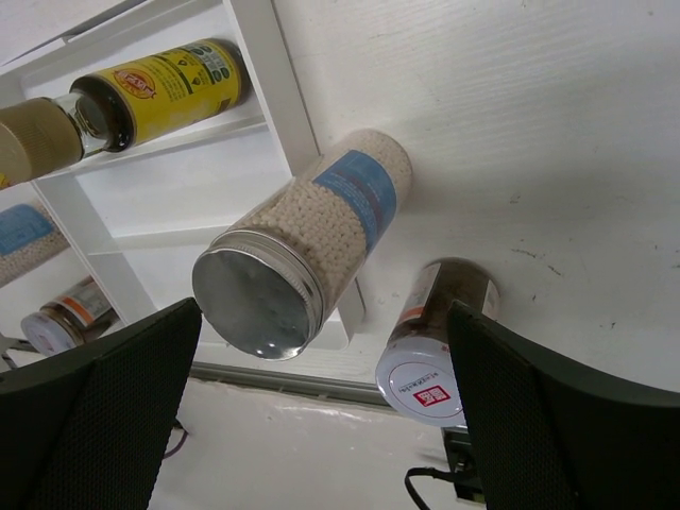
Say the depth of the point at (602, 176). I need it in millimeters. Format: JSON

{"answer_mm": 227}

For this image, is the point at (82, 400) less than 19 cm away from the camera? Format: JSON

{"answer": true}

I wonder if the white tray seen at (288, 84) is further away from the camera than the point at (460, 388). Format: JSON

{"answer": true}

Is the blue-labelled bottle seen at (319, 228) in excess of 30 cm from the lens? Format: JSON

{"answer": false}

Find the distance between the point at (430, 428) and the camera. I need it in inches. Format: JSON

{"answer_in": 15.6}

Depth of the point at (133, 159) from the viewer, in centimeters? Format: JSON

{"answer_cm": 35.5}

